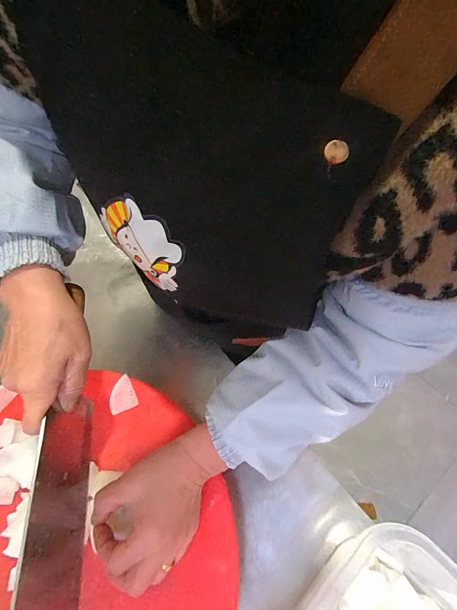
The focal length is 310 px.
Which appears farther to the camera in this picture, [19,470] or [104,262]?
[104,262]

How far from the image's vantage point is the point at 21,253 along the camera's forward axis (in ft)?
0.871

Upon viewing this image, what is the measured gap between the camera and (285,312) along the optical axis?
1.170 ft

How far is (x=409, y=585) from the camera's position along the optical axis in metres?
0.314

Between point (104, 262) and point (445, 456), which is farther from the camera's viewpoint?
point (445, 456)

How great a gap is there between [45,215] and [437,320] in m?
0.338

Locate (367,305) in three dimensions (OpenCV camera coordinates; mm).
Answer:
(111, 1, 249)

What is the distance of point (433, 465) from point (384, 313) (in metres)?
1.136

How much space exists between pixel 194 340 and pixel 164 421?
0.135 m

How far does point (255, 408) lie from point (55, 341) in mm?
179

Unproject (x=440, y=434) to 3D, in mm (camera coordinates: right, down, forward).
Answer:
(753, 460, 1103)

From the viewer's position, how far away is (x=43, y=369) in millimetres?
253

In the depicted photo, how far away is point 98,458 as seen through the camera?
1.165 ft

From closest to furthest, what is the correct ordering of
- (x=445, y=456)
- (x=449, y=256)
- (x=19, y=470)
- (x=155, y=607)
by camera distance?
1. (x=449, y=256)
2. (x=155, y=607)
3. (x=19, y=470)
4. (x=445, y=456)

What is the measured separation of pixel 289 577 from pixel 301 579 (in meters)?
0.012

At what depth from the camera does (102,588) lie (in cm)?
29.8

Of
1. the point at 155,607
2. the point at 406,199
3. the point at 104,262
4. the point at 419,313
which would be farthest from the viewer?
the point at 104,262

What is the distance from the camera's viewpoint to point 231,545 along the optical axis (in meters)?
0.313

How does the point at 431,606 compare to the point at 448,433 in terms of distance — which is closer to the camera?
the point at 431,606

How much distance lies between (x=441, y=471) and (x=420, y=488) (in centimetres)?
10.0

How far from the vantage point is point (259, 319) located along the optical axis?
36.8cm

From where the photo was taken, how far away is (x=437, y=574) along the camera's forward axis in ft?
0.900

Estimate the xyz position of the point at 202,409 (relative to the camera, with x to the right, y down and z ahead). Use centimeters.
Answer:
(-3.5, 14.3, 42.5)
